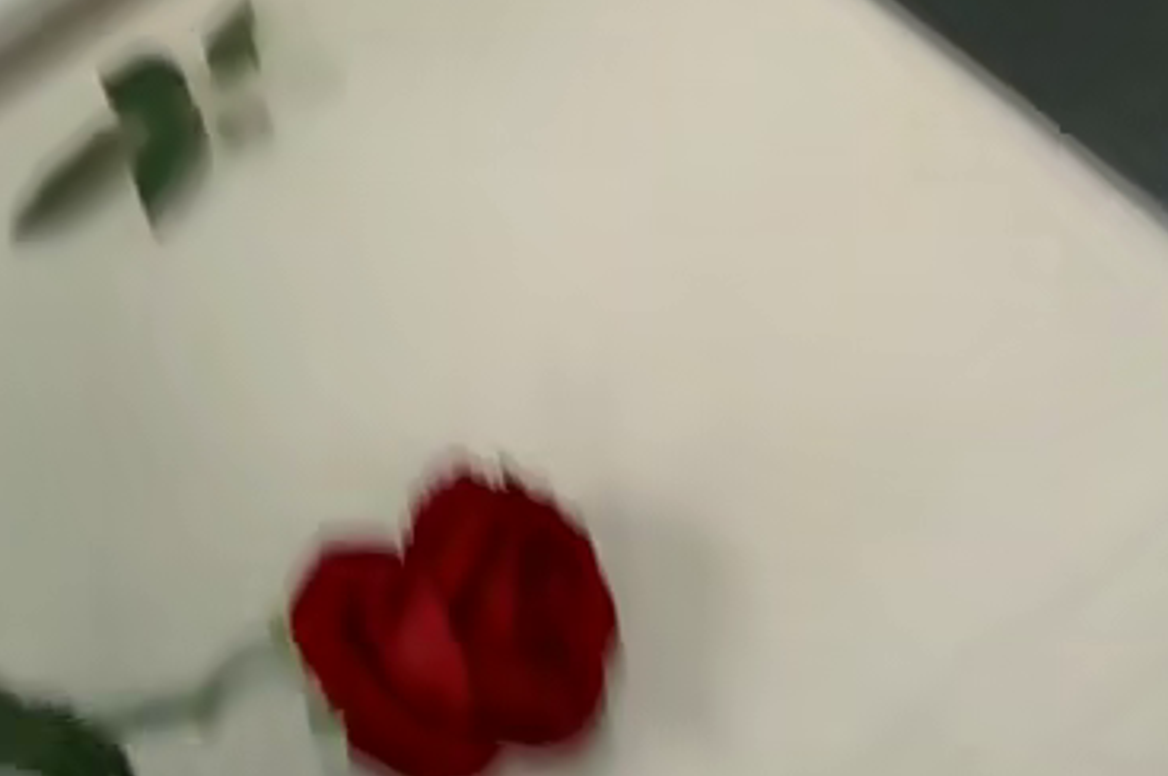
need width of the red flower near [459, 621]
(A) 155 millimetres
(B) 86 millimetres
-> (B)
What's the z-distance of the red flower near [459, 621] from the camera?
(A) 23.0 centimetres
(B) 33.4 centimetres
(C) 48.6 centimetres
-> (B)
